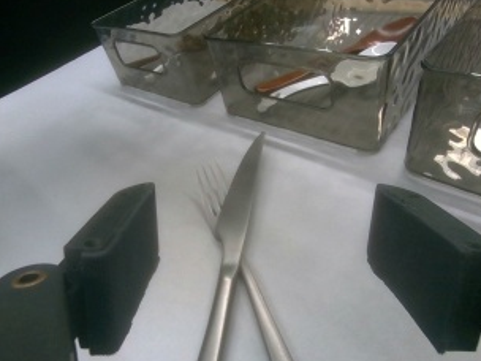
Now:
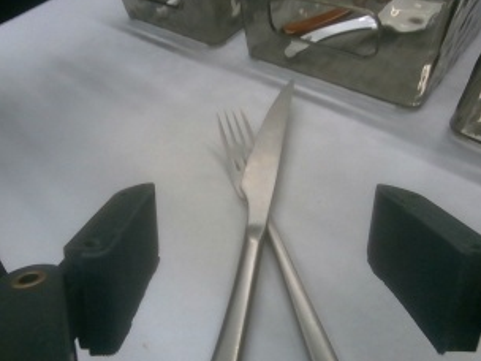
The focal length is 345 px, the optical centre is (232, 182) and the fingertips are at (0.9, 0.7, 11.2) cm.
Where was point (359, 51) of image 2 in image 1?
[321, 104]
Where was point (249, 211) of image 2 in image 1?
[224, 251]
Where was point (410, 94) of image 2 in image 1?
[369, 138]
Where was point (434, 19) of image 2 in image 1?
[375, 76]
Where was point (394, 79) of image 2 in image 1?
[353, 127]
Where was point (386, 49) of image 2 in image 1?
[341, 102]
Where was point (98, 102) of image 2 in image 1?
[90, 158]
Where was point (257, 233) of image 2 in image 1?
[230, 271]
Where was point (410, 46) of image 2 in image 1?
[359, 98]
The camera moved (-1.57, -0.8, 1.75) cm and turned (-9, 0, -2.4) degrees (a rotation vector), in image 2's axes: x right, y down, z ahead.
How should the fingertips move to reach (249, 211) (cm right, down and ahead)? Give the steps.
In image 1: (224, 251)
Lens distortion: small
Corrected for the turn = (224, 251) rotated by (9, 0, 2.4) degrees = (222, 196)
Disparity in x = 222 - 249 = -27 px
Pixels from centre = 222 - 232 = -10 px
Depth = (focal length × move right - pixels from centre × move ahead) / disparity = (345 × (-1.57) - (-10) × 1.75) / (-27) = (-541.65 - (-17.5)) / (-27) = -524.15 / (-27) = 19.4 cm
Right of the camera = (x - centre x) × depth / focal length = (249 - 232) × 19.4 / 345 = 1.0 cm
Down from the camera = (y - centre y) × depth / focal length = (211 - 182) × 19.4 / 345 = 1.6 cm
From the fingertips = (right, down, depth) - fingertips = (1.0, 1.6, 19.4) - (0.9, 0.7, 11.2) = (0.1, 0.9, 8.2) cm
Between the fingers? no
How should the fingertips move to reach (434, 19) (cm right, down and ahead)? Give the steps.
In image 1: (375, 76)
Lens distortion: small
Corrected for the turn = (375, 76) rotated by (9, 0, 2.4) degrees = (390, 20)
Disparity in x = 390 - 434 = -44 px
Pixels from centre = 390 - 232 = 158 px
Depth = (focal length × move right - pixels from centre × move ahead) / disparity = (345 × (-1.57) - 158 × 1.75) / (-44) = (-541.65 - 276.5) / (-44) = -818.15 / (-44) = 18.6 cm
Right of the camera ≈ 11.0 cm
Down from the camera ≈ -8.9 cm
From the fingertips = (right, down, depth) - fingertips = (11.0, -8.9, 18.6) - (0.9, 0.7, 11.2) = (10.1, -9.6, 7.4) cm
Between the fingers? no
